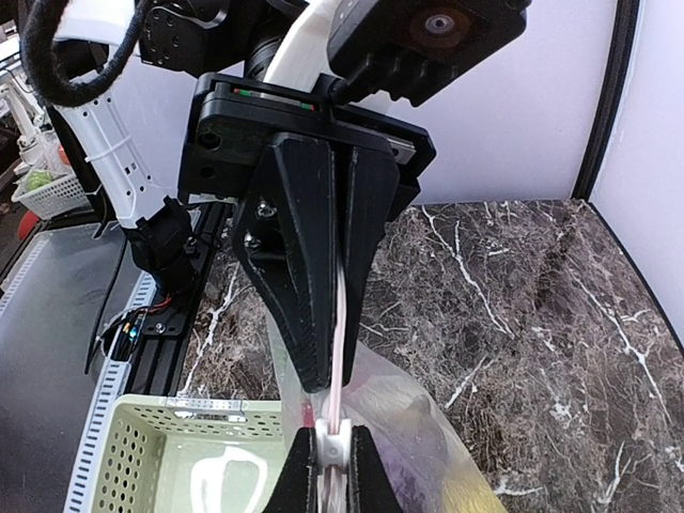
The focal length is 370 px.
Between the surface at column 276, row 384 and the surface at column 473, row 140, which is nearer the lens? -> the surface at column 276, row 384
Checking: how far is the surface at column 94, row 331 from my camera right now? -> 489 millimetres
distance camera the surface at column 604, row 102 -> 504 millimetres
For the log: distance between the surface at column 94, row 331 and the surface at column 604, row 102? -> 967 millimetres
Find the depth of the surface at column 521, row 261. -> 512 millimetres
